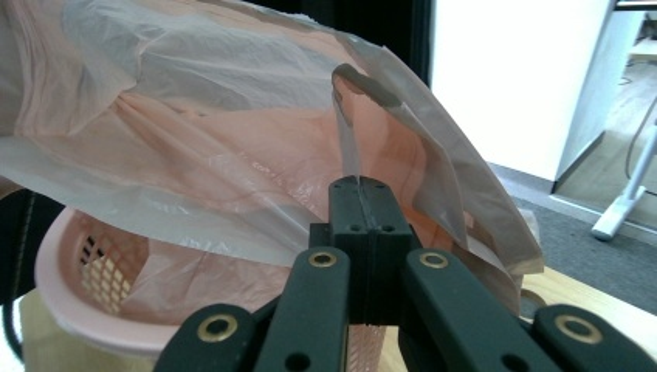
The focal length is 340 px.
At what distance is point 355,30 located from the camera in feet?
4.862

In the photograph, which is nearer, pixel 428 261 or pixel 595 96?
pixel 428 261

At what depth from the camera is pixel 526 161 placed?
5.552 ft

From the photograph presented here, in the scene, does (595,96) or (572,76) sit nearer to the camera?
(572,76)

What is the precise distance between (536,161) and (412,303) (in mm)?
1888

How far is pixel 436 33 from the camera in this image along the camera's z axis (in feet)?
5.557

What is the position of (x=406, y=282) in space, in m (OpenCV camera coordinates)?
(0.017, 0.021, 0.072)

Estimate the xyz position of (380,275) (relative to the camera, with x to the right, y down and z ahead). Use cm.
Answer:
(1.3, 2.2, 8.2)

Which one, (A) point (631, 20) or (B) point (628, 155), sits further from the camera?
(B) point (628, 155)

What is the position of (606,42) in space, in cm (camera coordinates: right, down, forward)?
(115.6, -59.2, 138.7)

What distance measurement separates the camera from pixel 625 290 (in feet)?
3.807

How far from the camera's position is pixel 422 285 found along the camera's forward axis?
0.213ft

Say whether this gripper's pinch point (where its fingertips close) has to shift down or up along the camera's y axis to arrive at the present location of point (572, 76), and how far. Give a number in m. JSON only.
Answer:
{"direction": "up", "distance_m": 0.462}

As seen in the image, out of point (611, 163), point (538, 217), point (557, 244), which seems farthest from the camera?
point (611, 163)

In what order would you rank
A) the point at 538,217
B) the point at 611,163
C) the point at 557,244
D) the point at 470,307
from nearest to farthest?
the point at 470,307 → the point at 557,244 → the point at 538,217 → the point at 611,163

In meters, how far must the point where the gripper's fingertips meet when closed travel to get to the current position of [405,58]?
1.433

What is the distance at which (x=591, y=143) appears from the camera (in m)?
1.909

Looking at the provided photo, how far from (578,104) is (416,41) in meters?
0.772

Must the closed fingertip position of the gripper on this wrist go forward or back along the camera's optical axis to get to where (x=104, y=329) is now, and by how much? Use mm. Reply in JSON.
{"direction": "forward", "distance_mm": 42}

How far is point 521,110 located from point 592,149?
2.419ft

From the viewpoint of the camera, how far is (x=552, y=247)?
1.365 meters

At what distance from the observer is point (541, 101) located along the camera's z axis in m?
1.521

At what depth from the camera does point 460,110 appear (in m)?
1.807

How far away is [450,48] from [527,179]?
0.769m

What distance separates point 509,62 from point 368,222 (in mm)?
1762

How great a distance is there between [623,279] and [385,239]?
5.134 feet

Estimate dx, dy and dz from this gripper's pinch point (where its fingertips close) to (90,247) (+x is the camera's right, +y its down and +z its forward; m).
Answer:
(-0.182, 0.039, 0.132)
